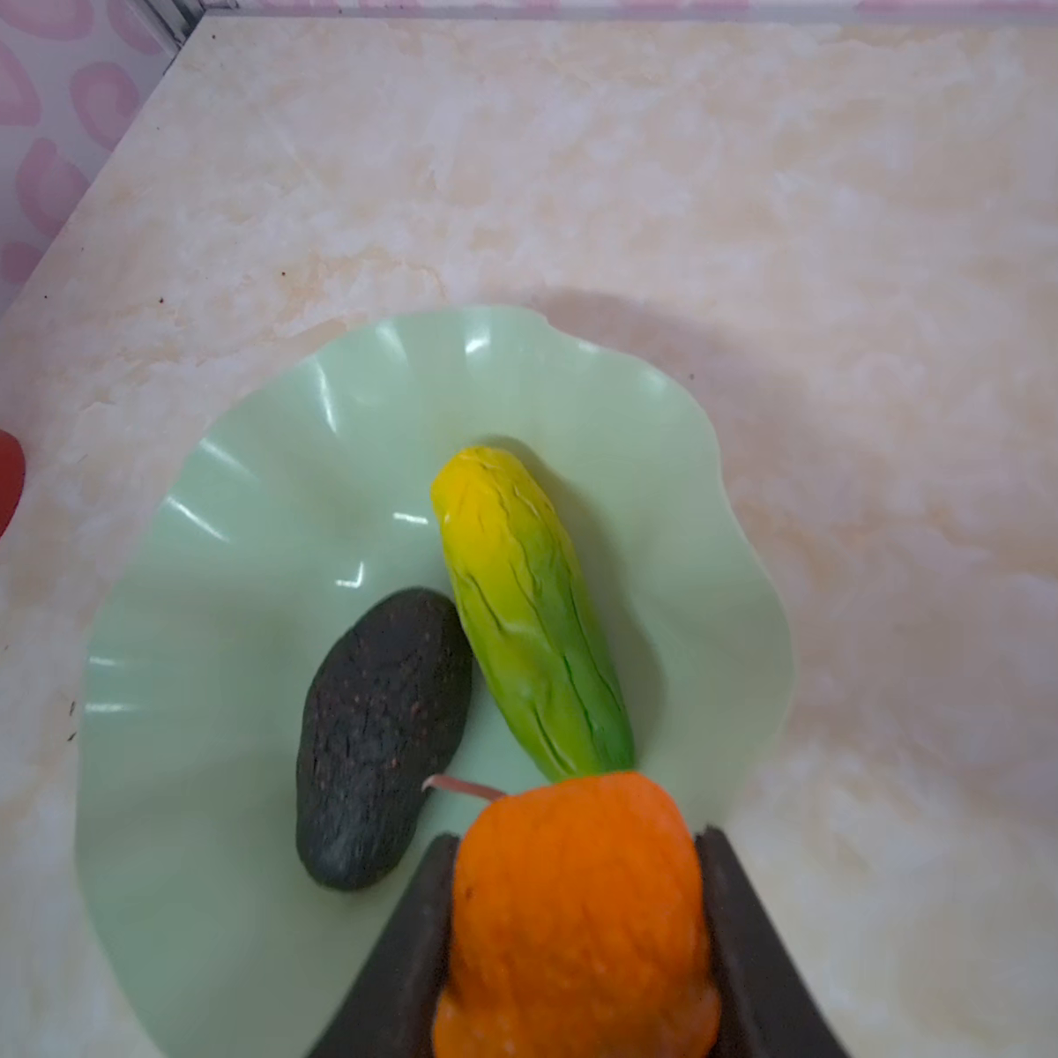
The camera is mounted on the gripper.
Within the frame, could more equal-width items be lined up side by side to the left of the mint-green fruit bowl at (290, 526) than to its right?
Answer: no
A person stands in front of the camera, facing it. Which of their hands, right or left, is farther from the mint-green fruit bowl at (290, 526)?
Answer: left
